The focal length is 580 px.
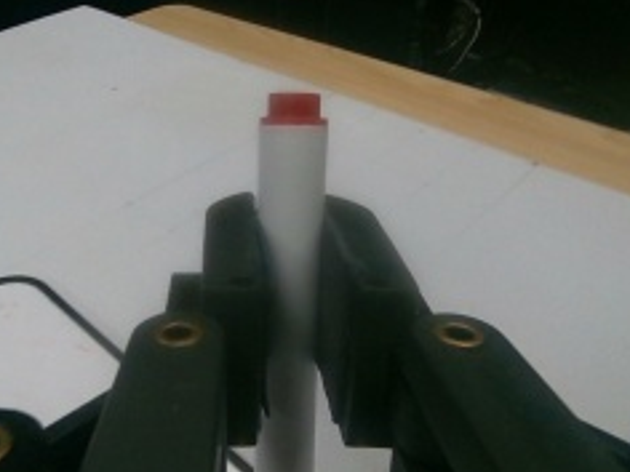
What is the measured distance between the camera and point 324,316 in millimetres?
90

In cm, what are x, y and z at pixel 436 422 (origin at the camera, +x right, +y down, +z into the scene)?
(1.3, 2.0, 6.6)

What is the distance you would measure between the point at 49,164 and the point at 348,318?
0.25 m

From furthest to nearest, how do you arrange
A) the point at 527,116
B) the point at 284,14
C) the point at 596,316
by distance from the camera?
1. the point at 284,14
2. the point at 527,116
3. the point at 596,316

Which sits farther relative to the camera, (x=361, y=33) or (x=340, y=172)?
(x=361, y=33)

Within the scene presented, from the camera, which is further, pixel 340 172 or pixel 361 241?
pixel 340 172

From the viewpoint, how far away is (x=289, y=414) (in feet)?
0.31

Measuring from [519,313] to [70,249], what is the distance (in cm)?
17.6

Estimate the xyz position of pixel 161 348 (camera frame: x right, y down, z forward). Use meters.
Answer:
(-0.018, 0.013, 0.067)

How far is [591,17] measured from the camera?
1470 mm

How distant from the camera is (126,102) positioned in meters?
0.34

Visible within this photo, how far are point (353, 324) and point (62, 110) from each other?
1.014 ft

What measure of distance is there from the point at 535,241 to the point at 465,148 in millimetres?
75

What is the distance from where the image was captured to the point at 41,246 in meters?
0.23

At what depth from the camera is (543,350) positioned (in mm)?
205

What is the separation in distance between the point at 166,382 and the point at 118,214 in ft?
0.67

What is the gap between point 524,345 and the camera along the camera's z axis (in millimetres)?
206

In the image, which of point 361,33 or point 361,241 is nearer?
point 361,241

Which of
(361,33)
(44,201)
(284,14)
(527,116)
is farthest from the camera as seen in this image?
(361,33)

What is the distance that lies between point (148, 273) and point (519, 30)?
161.7 centimetres

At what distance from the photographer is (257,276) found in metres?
0.08

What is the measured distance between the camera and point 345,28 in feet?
4.79

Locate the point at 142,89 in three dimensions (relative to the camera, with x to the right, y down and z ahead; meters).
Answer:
(-0.109, -0.093, 0.354)
